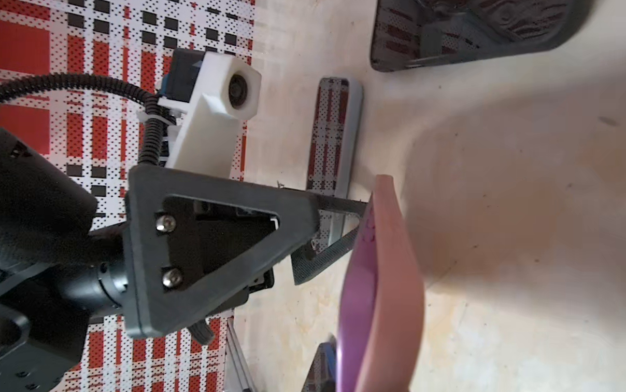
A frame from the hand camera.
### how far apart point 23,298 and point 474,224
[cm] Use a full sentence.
The distance separating point 23,298 and point 474,224 is roughly 26.2 centimetres.

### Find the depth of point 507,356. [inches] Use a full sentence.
Point 507,356 has a depth from the camera of 5.6 inches.

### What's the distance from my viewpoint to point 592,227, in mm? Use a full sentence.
From the lens, point 592,227 is about 112 millimetres away.

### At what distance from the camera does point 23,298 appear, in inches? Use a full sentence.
From the viewpoint of this photo, point 23,298 is 9.0 inches away.

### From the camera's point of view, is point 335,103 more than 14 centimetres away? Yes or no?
yes

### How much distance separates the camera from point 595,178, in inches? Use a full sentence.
The depth of point 595,178 is 4.4 inches.

